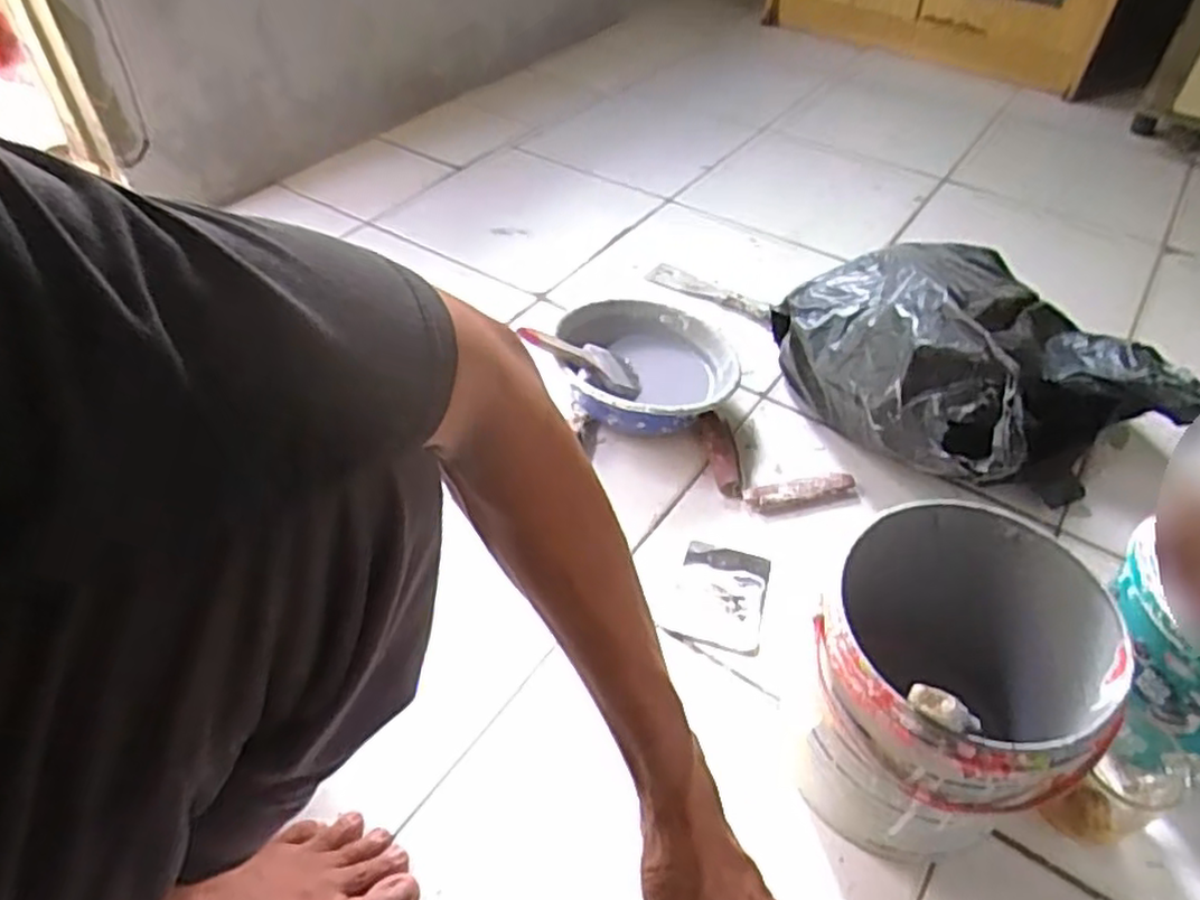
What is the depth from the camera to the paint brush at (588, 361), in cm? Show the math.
Opposite edges: (521, 327), (636, 398)
Physical span parallel to the image plane ≈ 14.2 cm
Apparent span = √((636 - 521)² + (398 - 327)²) = 135 px
Focal length ≈ 780 px
Distance from the camera = focal length · physical span / apparent span = 780 · 14.2 / 135 = 82.0 cm
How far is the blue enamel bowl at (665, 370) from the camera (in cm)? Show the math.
Opposite edges: (572, 371), (741, 371)
Physical span parallel to the image plane ≈ 18.5 cm
Apparent span = 741 - 572 = 169 px
Distance from the camera = focal length · physical span / apparent span = 780 · 18.5 / 169 = 85.4 cm
